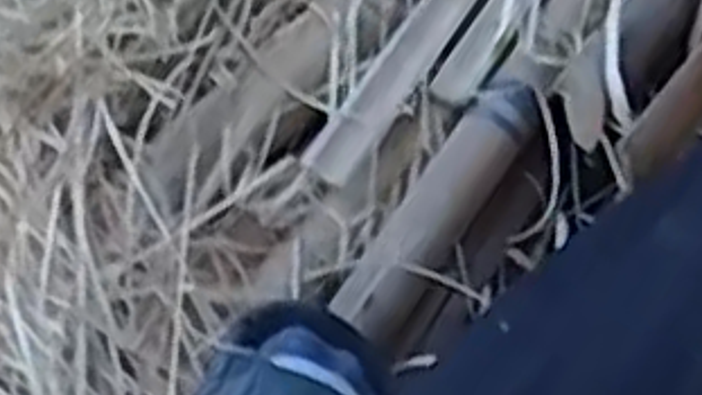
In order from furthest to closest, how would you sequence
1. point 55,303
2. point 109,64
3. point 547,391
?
point 109,64, point 55,303, point 547,391

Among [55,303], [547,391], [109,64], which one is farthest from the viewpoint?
[109,64]

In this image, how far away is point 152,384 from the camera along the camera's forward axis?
2.303 feet

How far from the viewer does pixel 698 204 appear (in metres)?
0.528

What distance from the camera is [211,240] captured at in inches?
30.14

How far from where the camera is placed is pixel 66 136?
0.751 metres

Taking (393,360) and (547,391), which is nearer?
(547,391)

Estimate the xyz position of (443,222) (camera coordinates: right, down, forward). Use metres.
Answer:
(0.053, 0.014, 0.766)

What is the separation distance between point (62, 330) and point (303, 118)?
7.88 inches

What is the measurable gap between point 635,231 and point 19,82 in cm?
36.8

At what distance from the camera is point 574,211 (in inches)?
32.61

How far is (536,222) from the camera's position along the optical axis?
80.7cm

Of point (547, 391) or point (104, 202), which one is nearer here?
point (547, 391)

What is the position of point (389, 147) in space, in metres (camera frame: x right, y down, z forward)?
(0.023, -0.029, 0.785)

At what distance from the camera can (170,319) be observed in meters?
0.712

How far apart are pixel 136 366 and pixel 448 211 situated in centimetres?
19.5

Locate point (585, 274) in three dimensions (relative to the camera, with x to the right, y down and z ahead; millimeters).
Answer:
(102, 33, 584)

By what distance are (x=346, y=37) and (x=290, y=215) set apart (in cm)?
12.9

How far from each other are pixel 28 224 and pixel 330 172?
174mm

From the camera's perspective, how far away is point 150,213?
2.420 feet

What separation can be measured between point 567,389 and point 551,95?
0.310 metres

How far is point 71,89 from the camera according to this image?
75.7cm

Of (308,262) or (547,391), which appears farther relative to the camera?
(308,262)
